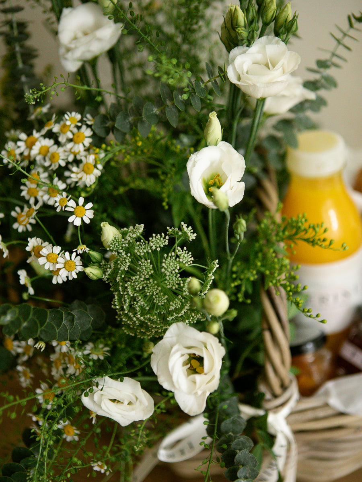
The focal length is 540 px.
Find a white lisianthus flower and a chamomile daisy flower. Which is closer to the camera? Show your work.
White lisianthus flower: pixel (188, 365), depth ≈ 38.8 cm
Chamomile daisy flower: pixel (87, 171), depth ≈ 45.6 cm
Compare the depths: 38.8 < 45.6
Answer: white lisianthus flower
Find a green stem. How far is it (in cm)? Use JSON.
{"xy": [254, 128], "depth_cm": 44.1}
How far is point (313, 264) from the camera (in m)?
0.62
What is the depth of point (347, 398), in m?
0.56
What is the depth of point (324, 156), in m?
0.60
